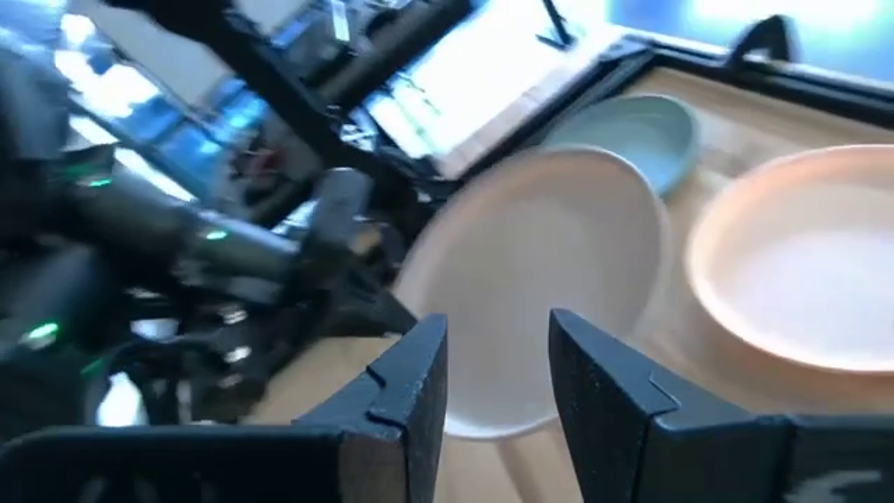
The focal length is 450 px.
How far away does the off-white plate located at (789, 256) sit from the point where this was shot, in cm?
around 34.4 cm
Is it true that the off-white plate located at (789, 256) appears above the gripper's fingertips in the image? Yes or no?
yes
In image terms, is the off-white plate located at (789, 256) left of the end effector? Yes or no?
no
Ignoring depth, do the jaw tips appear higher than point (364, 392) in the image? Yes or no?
yes
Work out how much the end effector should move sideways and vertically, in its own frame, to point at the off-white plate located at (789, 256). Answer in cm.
right by 24.6 cm / down by 6.9 cm
